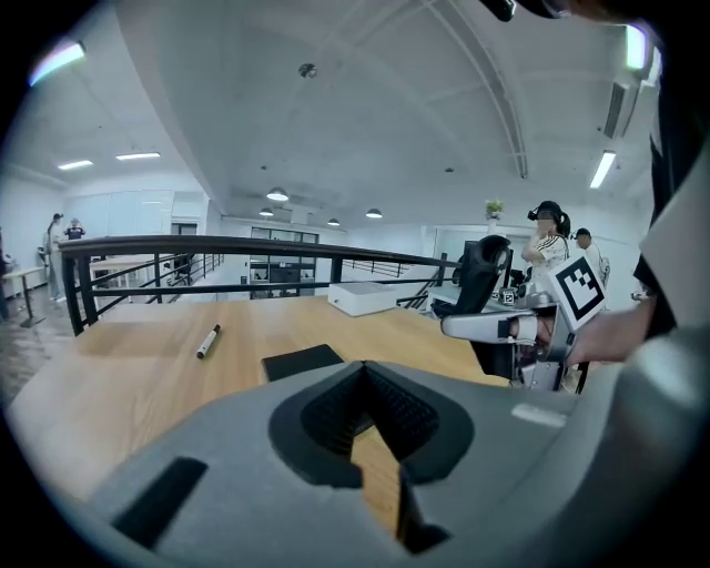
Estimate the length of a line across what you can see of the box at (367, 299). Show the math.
Physical size ≈ 30.0 cm
Opposite edges: (328, 299), (396, 299)
Size in the image = 396 − 328 = 68 px
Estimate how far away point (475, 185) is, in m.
3.721
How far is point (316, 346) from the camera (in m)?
0.370
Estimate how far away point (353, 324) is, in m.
0.550
